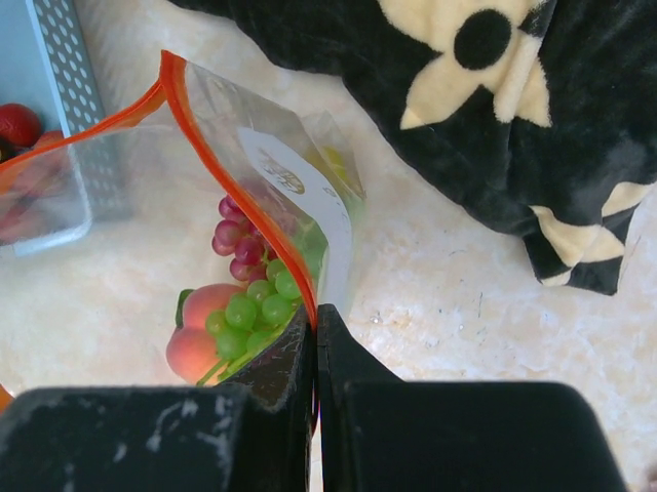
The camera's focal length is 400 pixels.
Q1. Next: pixel (198, 468) or pixel (616, 186), which is closer to the camera? Return JSON.
A1. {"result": "pixel (198, 468)"}

Q2. How far away from the viewer does pixel (375, 317) sit, in cm? No need to be exact. Return JSON.
A2. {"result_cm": 39}

Q3. Which is closest to the camera between pixel (534, 18) and pixel (411, 405)? Return JSON.
A3. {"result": "pixel (411, 405)"}

Q4. Which has the larger depth value, pixel (203, 26) or pixel (47, 47)? Return JSON.
A4. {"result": "pixel (203, 26)"}

